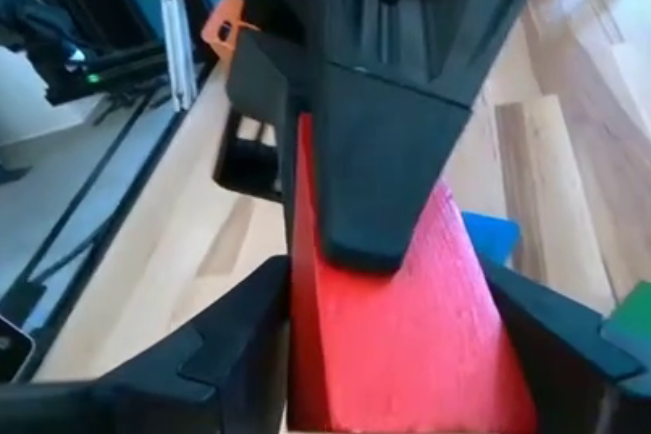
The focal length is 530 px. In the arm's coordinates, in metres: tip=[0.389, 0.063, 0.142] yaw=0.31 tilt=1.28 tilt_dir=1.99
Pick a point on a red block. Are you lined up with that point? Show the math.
Red block: pixel (394, 318)
Where the gripper would land if lowered vertically: (387, 275)
Offset right in the picture ≈ 0.004 m
Offset up in the picture ≈ -0.023 m
Picture right, in the arm's axes = (cos(yaw), sin(yaw)) = (cos(0.31), sin(0.31)) = (0.952, 0.305)
Picture up, in the arm's axes = (-sin(yaw), cos(yaw)) = (-0.305, 0.952)
Move = offset right × picture right + offset up × picture up = 0.004 × (0.952, 0.305) + (-0.023) × (-0.305, 0.952) = (0.011, -0.021) m
New position = tip + move = (0.389, 0.063) + (0.011, -0.021) = (0.400, 0.042) m
Distance to move = √(0.011² + (-0.021)²) = 0.024 m
Lined up (within 0.02 m)? 0.024 ≥ 0.02, so no
